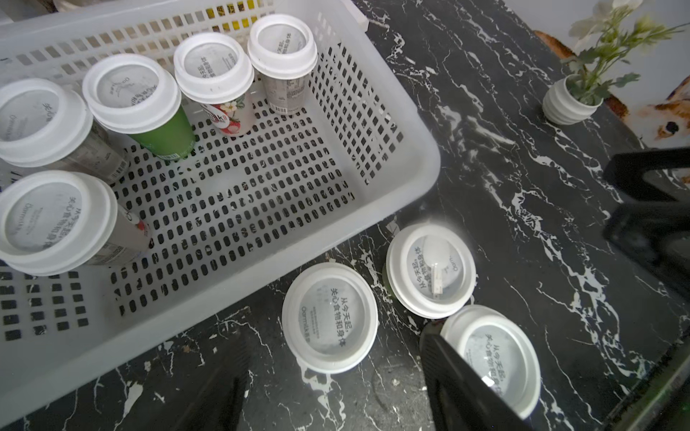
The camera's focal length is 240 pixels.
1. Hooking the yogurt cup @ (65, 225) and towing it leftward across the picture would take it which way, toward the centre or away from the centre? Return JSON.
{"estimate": "away from the centre"}
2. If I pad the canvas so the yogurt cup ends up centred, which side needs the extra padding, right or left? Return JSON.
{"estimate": "left"}
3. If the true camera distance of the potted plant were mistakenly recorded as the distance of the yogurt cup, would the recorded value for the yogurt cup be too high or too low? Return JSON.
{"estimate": "too high"}
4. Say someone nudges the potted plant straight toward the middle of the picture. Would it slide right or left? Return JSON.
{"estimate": "left"}
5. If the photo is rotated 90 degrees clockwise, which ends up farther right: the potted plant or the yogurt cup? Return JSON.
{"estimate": "the potted plant"}
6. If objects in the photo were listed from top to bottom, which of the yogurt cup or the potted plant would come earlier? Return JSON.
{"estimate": "the potted plant"}
